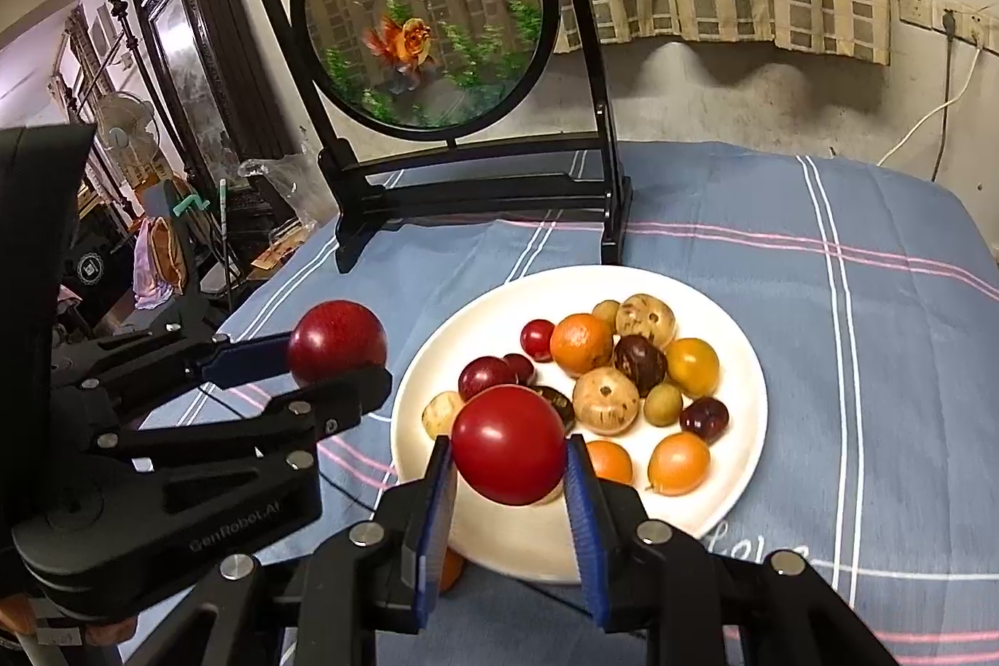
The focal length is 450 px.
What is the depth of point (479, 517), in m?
0.27
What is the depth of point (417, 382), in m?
0.34
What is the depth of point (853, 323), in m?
0.28
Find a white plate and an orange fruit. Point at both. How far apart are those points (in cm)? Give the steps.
White plate: pixel (516, 541), depth ≈ 24.7 cm
Orange fruit: pixel (581, 341), depth ≈ 30.7 cm
Difference across the image ≈ 12.7 cm
Depth difference = 30.7 - 24.7 = 6.0 cm
Distance = √(difference across the image² + depth difference²) = √(12.7² + 6.0²) = 14.0 cm
